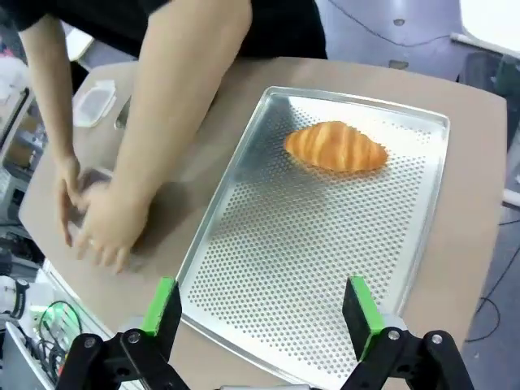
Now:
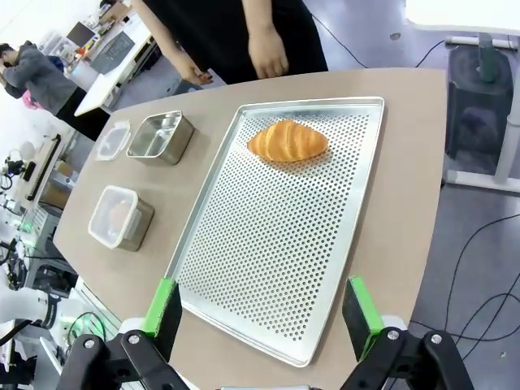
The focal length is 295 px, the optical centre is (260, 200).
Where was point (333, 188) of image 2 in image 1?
[391, 212]
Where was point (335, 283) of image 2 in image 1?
hidden
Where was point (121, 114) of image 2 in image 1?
[104, 72]
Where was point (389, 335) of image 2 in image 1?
on the gripper
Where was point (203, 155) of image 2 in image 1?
[217, 141]
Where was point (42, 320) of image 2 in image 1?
[11, 311]
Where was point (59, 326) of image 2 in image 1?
[29, 316]
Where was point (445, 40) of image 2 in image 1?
[451, 36]
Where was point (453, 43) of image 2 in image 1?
[459, 41]
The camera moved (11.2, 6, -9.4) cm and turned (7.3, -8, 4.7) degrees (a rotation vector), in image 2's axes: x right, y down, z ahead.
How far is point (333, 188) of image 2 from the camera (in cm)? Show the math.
Same point in image 1: (391, 212)
Lens distortion: too large to triangulate
Depth by eye ≈ 41.4 cm
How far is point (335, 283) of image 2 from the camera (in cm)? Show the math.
Same point in image 1: hidden, so can't triangulate
Depth by eye ≈ 34.7 cm
